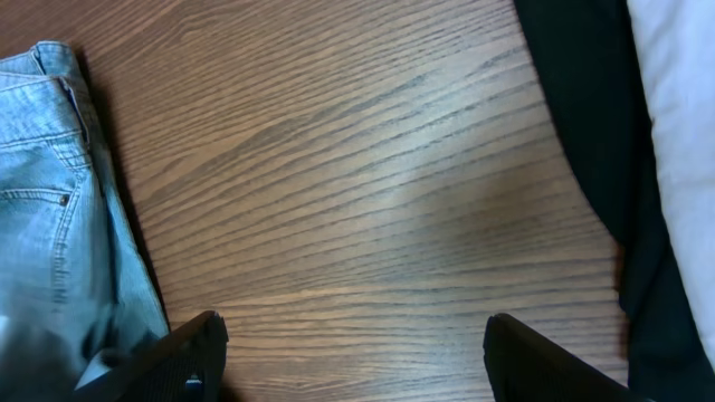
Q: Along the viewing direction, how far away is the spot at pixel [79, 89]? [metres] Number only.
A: 0.279
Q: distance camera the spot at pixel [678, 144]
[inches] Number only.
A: 5.7
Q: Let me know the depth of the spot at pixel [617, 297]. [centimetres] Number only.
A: 20.2
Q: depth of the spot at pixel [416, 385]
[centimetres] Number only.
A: 25.0
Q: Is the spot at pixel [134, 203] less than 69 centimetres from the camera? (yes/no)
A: Yes.
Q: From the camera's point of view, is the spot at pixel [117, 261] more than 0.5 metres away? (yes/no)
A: No.
